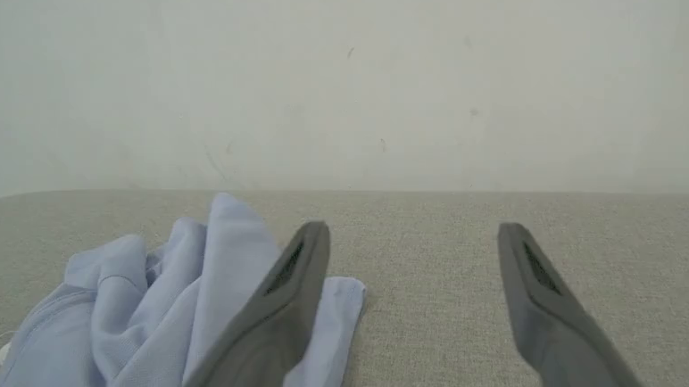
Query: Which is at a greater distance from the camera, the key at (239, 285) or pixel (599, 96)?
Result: No key in view, so I can't say.
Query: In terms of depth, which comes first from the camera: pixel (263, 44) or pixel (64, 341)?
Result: pixel (64, 341)
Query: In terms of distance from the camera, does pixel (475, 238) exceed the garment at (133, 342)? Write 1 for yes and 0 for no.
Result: 1
